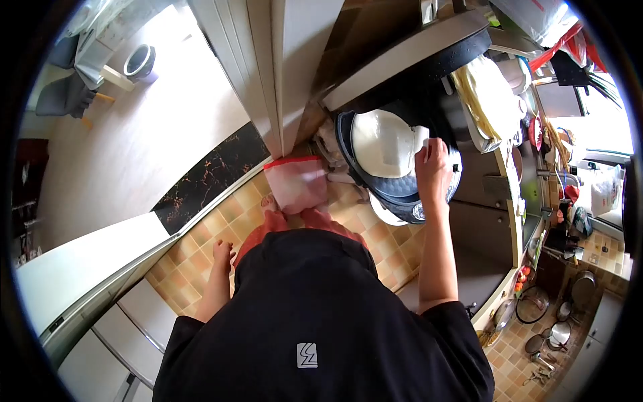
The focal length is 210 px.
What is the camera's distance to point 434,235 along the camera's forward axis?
1.151 ft

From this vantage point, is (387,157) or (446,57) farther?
(387,157)

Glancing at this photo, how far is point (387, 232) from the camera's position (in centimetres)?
149.7

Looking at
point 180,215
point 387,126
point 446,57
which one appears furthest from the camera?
point 180,215

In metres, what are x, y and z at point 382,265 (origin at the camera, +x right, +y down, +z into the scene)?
(0.447, 0.457, 1.496)

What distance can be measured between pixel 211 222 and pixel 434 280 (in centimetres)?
127.1

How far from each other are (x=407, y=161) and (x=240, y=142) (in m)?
1.08

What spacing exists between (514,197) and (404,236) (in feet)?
3.00

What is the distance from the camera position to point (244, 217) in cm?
122.9

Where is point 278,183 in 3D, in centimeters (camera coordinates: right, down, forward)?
(-26.4, -13.3, 117.0)

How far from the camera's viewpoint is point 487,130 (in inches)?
13.98

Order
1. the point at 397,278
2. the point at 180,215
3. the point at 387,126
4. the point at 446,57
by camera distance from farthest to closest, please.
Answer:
the point at 397,278
the point at 180,215
the point at 387,126
the point at 446,57

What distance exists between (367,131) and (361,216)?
98.2 centimetres

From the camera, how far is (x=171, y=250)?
1130mm

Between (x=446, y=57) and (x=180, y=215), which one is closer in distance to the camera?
(x=446, y=57)

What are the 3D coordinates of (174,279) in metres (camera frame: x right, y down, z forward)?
(-1.114, 0.550, 1.176)

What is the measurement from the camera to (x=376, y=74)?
17.8 centimetres

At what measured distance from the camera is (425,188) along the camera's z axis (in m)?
0.37

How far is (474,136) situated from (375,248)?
1.18 metres

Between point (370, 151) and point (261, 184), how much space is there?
90.7cm

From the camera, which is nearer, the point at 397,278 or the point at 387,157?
the point at 387,157

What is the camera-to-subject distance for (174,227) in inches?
44.35

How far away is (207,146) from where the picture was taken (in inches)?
44.48
